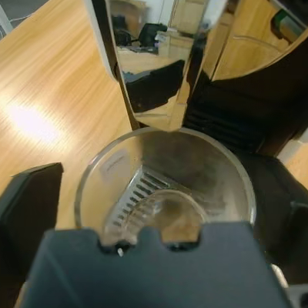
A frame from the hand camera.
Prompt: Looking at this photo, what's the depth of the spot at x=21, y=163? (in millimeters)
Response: approx. 239 millimeters

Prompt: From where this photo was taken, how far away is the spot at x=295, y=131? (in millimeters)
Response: approx. 94 millimeters

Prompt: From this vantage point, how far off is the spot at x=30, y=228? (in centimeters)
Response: approx. 8.6 centimeters

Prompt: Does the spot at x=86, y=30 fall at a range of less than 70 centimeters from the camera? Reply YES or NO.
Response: YES

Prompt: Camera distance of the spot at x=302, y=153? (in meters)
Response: approx. 0.219 meters

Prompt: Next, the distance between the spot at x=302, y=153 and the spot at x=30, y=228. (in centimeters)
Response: approx. 23.2 centimeters

